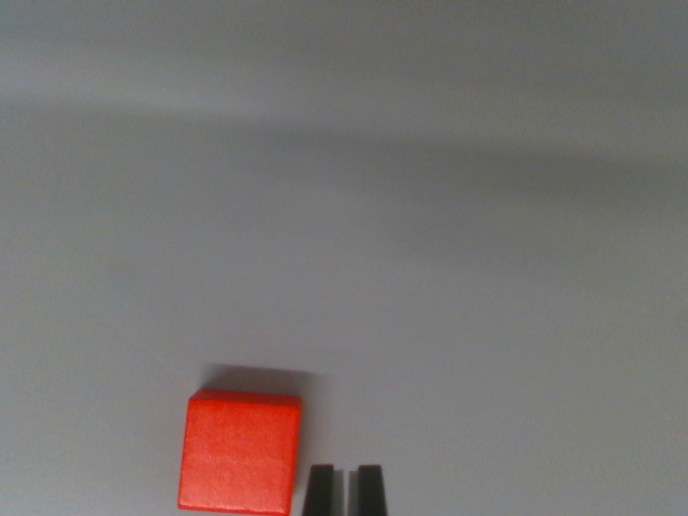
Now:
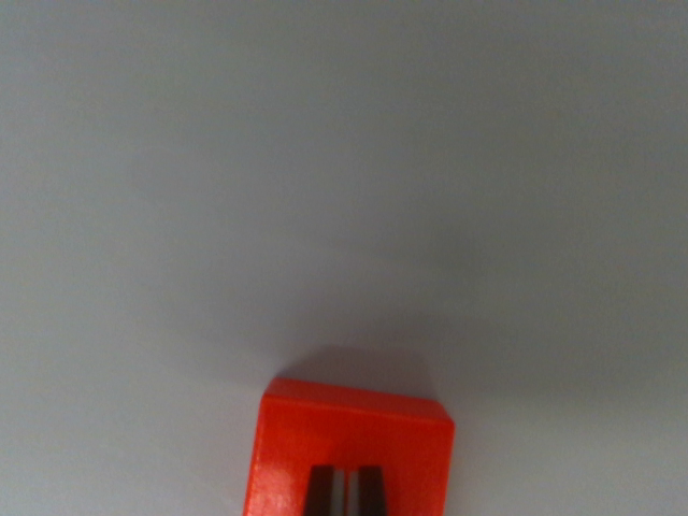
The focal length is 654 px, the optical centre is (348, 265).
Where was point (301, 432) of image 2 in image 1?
[211, 419]
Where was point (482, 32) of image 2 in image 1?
[314, 180]
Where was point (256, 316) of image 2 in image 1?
[187, 353]
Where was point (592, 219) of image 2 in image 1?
[385, 286]
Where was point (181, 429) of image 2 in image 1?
[144, 423]
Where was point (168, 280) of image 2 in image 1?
[133, 334]
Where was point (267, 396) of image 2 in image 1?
[191, 400]
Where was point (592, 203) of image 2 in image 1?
[384, 276]
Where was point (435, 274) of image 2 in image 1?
[294, 323]
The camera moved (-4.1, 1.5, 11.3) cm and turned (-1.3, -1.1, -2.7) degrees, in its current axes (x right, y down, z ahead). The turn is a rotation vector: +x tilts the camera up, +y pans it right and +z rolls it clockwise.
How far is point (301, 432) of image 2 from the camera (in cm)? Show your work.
Match in image 1: (211, 419)
Lens distortion: small
With the camera's turn undone = (211, 419) rotated by (1.3, 1.1, 2.7) degrees = (218, 397)
Parallax in x = 218 - 301 = -83 px
Pixels from centre = 218 - 348 = -130 px
Depth = (focal length · move right - pixels from centre · move ahead) / parallax = (654 · (-4.1) - (-130) · 11.3) / (-83) = (-2681.4 - (-1469)) / (-83) = -1212.4 / (-83) = 14.6 cm
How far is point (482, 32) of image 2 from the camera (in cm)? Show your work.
Match in image 1: (314, 180)
Lens distortion: small
With the camera's turn undone = (314, 180) rotated by (1.3, 1.1, 2.7) degrees = (331, 164)
Parallax in x = 331 - 482 = -151 px
Pixels from centre = 331 - 348 = -17 px
Depth = (focal length · move right - pixels from centre · move ahead) / parallax = (654 · (-4.1) - (-17) · 11.3) / (-151) = (-2681.4 - (-192.1)) / (-151) = -2489.3 / (-151) = 16.5 cm
